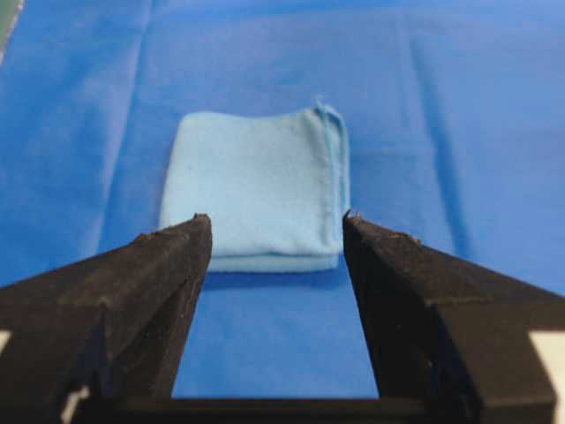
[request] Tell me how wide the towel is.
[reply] approx. 15.2 cm
